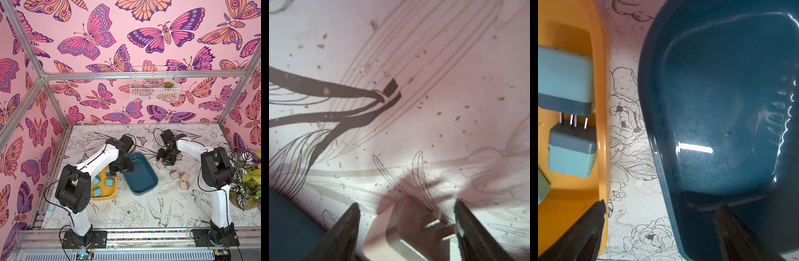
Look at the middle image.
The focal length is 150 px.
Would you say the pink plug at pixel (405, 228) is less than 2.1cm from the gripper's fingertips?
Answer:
yes
